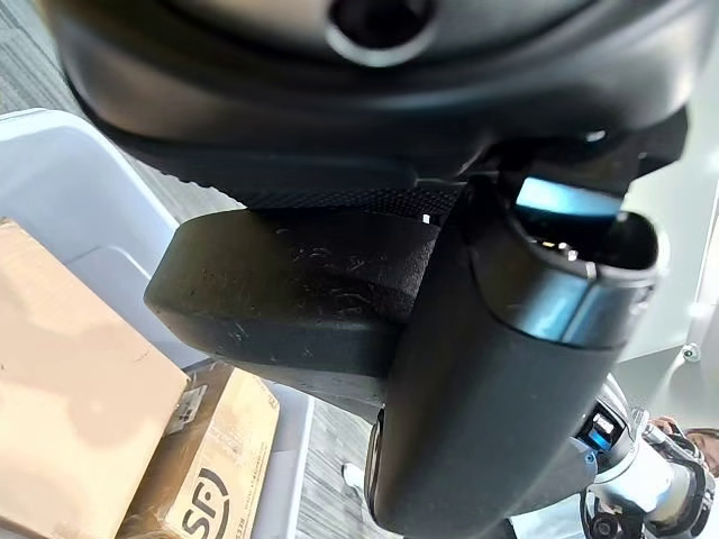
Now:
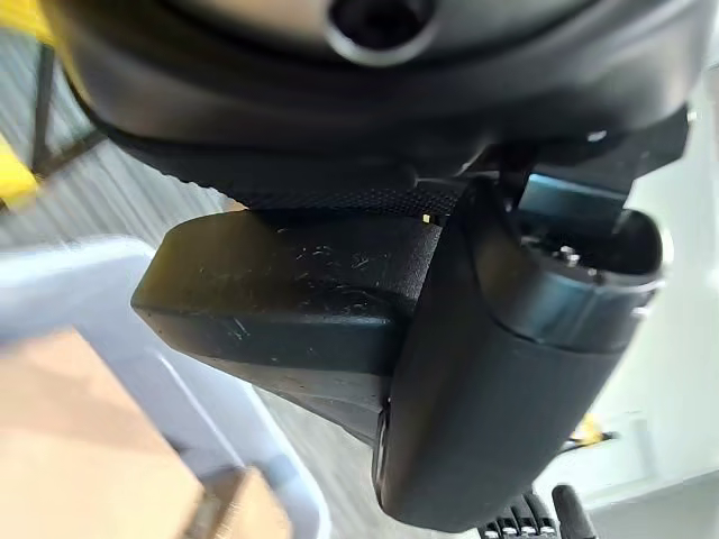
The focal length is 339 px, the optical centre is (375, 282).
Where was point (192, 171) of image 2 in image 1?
on the gripper
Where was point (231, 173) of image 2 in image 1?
on the gripper
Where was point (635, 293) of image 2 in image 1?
on the gripper
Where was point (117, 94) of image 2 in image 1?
on the gripper
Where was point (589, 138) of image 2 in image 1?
on the gripper
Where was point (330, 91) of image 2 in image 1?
on the gripper
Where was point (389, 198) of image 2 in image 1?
on the gripper
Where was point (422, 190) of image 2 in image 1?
on the gripper
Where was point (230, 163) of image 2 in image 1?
on the gripper
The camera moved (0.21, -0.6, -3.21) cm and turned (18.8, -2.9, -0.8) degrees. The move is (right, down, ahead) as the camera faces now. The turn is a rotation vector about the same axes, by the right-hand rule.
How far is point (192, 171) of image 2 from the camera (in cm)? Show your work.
In image 1: it moves with the camera, so can't triangulate
Estimated depth ~ 7.2 cm
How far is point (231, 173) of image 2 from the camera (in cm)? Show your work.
In image 1: it moves with the camera, so can't triangulate
Estimated depth ~ 7.2 cm
